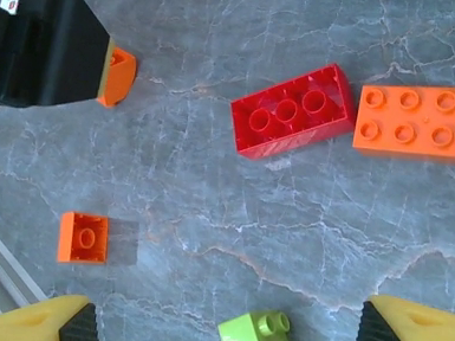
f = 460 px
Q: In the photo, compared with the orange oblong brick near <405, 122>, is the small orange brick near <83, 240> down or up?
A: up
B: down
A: B: down
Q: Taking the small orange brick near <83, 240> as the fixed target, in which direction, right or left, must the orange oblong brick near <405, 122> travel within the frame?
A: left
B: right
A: A: left
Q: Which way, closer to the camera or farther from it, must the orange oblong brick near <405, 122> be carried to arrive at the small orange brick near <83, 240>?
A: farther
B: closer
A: A: farther
